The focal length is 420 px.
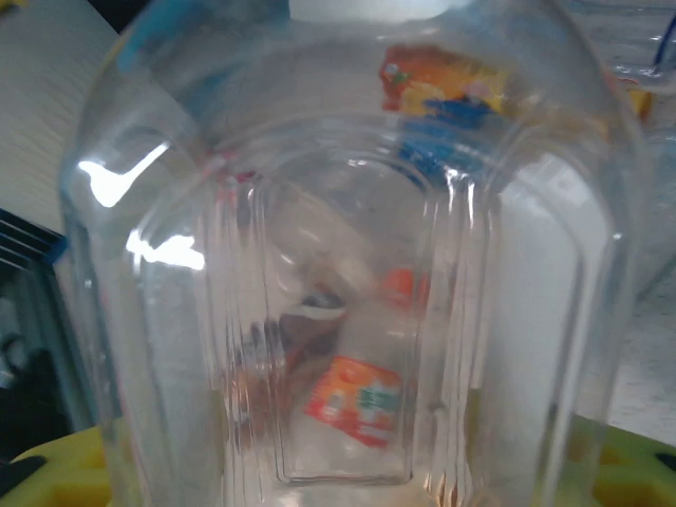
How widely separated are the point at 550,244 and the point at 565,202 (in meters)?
0.03

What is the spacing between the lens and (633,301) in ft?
0.79

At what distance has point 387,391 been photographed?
0.25 m

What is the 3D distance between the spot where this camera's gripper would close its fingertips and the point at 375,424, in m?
0.16

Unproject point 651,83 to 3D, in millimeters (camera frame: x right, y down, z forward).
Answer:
(217, -121, 284)

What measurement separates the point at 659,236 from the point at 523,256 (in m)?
0.08

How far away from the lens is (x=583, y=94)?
11.28 inches

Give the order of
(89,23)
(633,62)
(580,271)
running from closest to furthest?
(580,271), (633,62), (89,23)

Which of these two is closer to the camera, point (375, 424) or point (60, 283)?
point (375, 424)

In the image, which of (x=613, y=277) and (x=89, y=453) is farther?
(x=613, y=277)

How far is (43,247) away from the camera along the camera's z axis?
2.164 ft

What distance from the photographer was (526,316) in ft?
0.86

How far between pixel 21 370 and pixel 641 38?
70.5 cm

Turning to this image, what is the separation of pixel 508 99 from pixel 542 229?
10.2cm

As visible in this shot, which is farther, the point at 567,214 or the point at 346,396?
the point at 567,214

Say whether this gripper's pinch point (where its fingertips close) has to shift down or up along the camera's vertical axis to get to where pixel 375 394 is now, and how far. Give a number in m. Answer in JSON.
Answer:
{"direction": "down", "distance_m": 0.047}

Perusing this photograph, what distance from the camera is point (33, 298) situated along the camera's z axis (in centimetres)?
59.5

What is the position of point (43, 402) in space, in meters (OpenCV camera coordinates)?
(-0.324, 0.159, 0.448)

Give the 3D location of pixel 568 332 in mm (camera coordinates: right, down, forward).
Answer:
(139, 45, 249)

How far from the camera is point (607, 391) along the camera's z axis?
0.23m

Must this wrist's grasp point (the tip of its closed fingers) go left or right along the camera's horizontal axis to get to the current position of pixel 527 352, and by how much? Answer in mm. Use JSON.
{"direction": "right", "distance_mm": 114}

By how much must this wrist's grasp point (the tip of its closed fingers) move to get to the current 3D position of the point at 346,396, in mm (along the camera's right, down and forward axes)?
(3, 48, 152)

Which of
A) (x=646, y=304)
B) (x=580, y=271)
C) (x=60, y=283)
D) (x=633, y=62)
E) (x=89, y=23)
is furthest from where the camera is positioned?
(x=60, y=283)

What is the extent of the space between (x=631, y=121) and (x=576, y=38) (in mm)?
77

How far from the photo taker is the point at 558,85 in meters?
0.29

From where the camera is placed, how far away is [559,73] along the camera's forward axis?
29.4 cm

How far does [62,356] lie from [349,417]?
424mm
